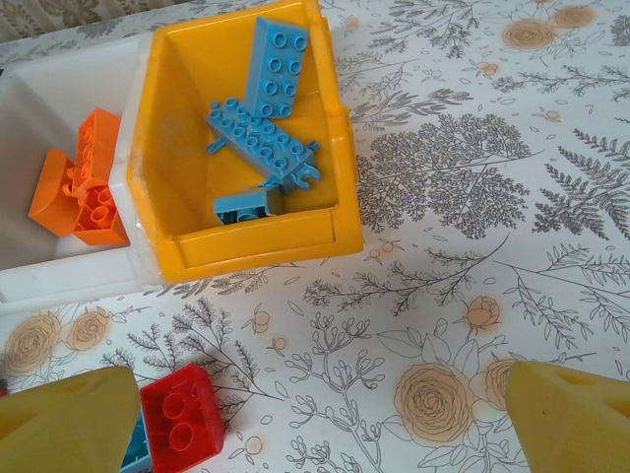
In image coordinates, must the yellow bin at (200,58) move up or down to reach the small orange plastic brick at (53,211)? Down.
Along the camera's axes, how far is it from the red lego at (184,424) to the small orange plastic brick at (53,211) in each of left/right, up/down and forward/back? Left 124 millimetres, then up 113 millimetres, then forward 82 millimetres.
To get the red lego at (184,424) over to the small blue lego at (279,48), would it have to go right or left in the image? Right.
